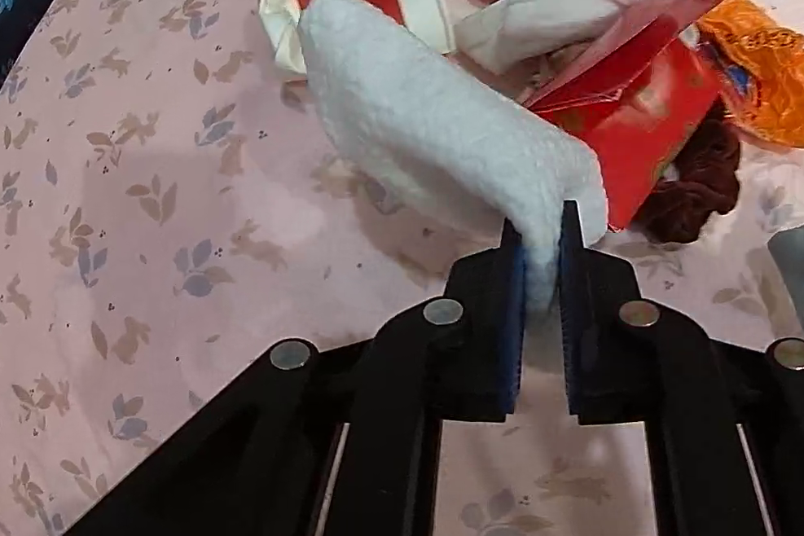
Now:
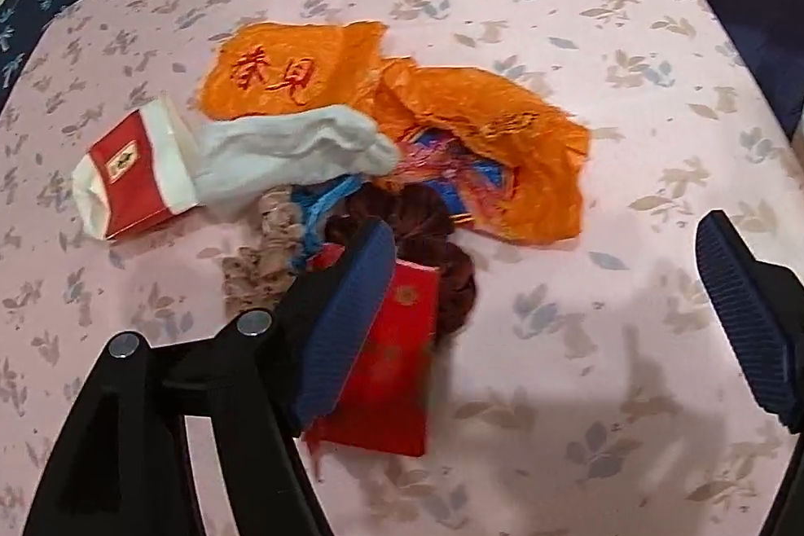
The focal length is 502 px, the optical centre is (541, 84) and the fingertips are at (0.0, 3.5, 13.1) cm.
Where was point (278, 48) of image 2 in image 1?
out of view
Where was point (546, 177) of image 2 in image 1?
[791, 94]
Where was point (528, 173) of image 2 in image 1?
[775, 87]
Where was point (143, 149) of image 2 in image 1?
out of view
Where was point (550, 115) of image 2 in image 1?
[796, 42]
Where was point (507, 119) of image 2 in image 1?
[768, 35]
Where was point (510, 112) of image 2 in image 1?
[769, 29]
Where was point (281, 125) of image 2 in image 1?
out of view
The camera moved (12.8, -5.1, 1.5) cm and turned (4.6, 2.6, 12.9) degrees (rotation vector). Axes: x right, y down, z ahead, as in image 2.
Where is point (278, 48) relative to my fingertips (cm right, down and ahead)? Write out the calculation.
Match in image 1: out of view, so can't triangulate
Estimated depth: about 28.8 cm
Right of the camera: about -16.7 cm
Down from the camera: about -2.3 cm
From the fingertips = (right, down, depth) - fingertips = (-16.7, -2.3, 28.8) - (0.0, 3.5, 13.1) = (-16.7, -5.8, 15.7) cm
Would the fingertips close on that exact spot? no
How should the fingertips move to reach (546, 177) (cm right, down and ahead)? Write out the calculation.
Match in image 1: (791, 94)
Lens distortion: too large to triangulate
Estimated depth: about 24.9 cm
Right of the camera = (x - centre x) * depth / focal length = (546 - 541) * 24.9 / 502 = 0.2 cm
Down from the camera = (y - centre y) * depth / focal length = (177 - 84) * 24.9 / 502 = 4.6 cm
From the fingertips = (right, down, depth) - fingertips = (0.2, 4.6, 24.9) - (0.0, 3.5, 13.1) = (0.2, 1.1, 11.8) cm
Would the fingertips close on that exact spot? no
